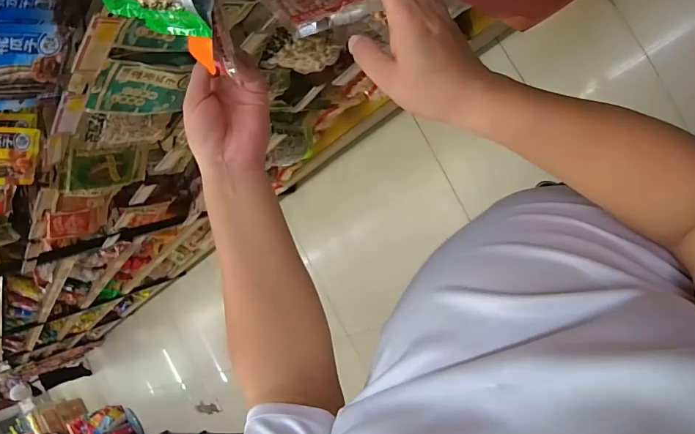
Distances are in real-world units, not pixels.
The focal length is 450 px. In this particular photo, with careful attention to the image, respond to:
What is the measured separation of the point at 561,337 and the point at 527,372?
0.03 meters

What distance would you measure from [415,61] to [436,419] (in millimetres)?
250

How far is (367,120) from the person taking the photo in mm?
1635

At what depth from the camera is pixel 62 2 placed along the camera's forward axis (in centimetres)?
46.4

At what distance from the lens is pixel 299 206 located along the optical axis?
2.07 meters

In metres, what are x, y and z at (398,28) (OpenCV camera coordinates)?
(0.039, -0.143, 0.320)

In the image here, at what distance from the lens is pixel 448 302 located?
34.3cm

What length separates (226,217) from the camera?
408mm

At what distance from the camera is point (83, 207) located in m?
0.99

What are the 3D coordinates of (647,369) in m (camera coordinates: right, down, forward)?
(0.156, 0.085, 0.190)

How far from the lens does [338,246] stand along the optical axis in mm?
2029

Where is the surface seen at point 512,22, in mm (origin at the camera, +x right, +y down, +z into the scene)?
(497, -580, 1200)

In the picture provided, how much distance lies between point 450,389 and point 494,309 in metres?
0.07

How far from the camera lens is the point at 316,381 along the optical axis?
0.41 m

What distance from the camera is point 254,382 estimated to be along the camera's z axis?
402 millimetres

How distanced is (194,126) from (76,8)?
288 mm
